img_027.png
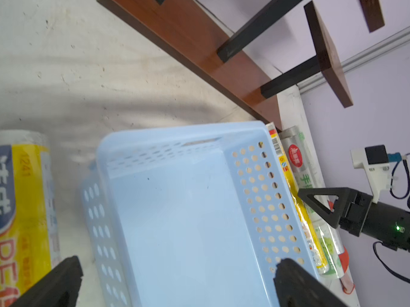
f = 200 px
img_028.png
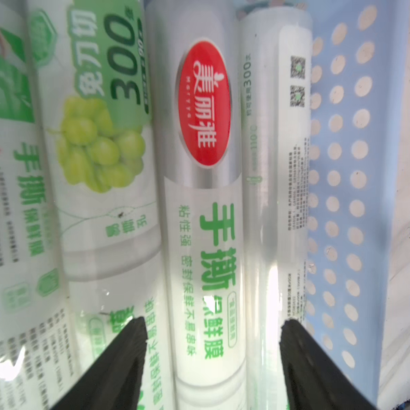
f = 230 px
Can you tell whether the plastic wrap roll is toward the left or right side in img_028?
Right.
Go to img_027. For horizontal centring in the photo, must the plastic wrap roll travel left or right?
Right.
